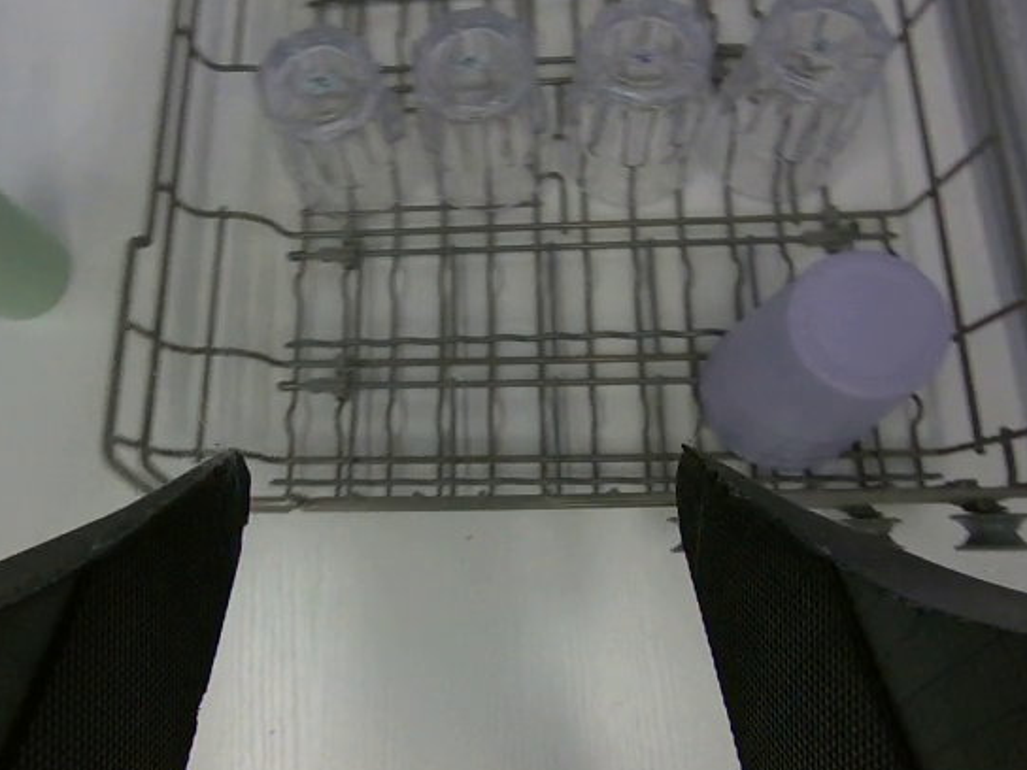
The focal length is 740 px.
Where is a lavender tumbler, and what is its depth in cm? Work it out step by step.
Pixel: (829, 355)
Edge pixels: (775, 296), (875, 424)
Size in pixels = √((875 - 775)² + (424 - 296)²) = 162 px
True size ≈ 6.6 cm
Depth = focal length · true size / size in pixels = 740 · 6.6 / 162 = 30.1 cm
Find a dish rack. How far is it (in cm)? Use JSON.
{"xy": [421, 351], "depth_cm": 43.8}
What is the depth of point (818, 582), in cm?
8.7
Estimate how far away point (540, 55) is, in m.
0.48
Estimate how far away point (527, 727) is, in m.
0.39
